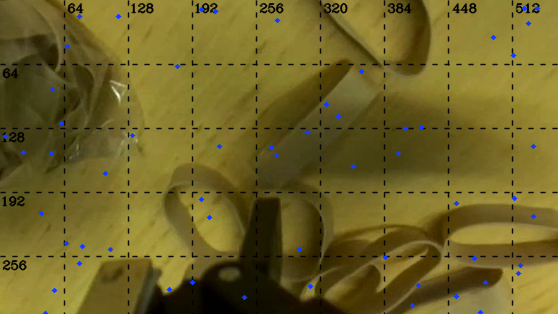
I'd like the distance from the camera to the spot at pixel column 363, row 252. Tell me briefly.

22.7 cm.

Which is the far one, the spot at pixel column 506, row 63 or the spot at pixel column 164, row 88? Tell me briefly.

The spot at pixel column 164, row 88, it's more distant.

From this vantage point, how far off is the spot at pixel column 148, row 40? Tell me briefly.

The spot at pixel column 148, row 40 sits about 20.6 cm away.

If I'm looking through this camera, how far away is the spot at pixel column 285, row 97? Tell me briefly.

That's 20.6 cm.

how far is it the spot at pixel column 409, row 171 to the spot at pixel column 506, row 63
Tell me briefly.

They're about 5.4 cm apart.

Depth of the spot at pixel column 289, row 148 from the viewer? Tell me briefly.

21.7 cm or so.

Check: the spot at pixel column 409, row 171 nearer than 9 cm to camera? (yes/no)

No

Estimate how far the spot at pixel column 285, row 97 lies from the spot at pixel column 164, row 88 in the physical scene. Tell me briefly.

Estimated: 4.5 cm.

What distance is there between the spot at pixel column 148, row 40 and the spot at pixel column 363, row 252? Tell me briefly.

I get 11.6 cm.

